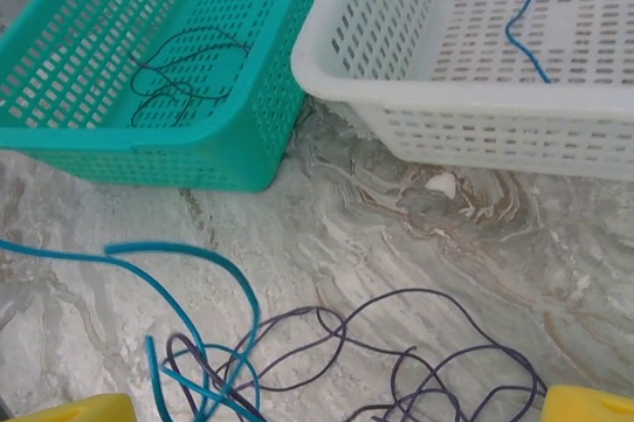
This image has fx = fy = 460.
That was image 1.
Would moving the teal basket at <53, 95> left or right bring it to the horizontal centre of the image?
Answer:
right
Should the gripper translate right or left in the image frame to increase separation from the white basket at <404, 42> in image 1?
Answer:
left
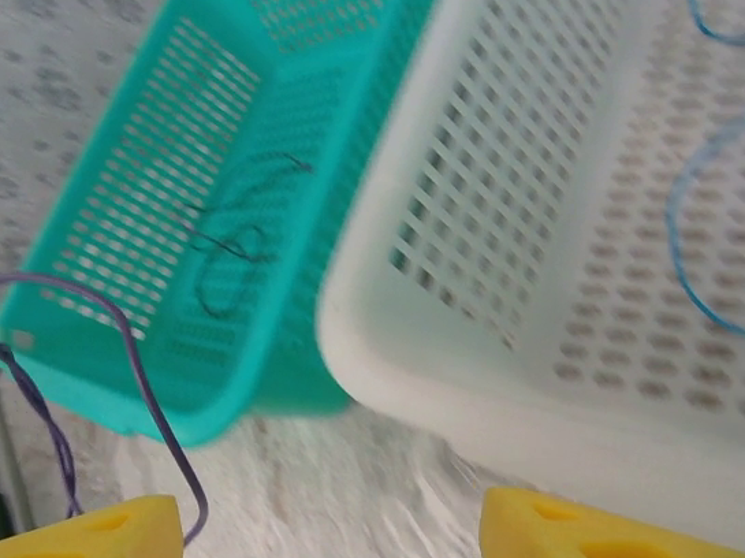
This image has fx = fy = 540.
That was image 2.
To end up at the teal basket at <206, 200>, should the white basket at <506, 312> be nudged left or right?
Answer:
left
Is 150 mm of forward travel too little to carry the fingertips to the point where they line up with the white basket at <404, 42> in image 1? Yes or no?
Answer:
yes
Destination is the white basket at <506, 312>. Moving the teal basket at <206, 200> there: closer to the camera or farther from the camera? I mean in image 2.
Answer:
closer
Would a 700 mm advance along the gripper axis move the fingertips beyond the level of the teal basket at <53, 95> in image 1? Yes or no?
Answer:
yes
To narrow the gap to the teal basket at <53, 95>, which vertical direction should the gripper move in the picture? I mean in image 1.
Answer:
up
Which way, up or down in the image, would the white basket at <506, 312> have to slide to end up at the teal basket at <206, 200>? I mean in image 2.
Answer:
up
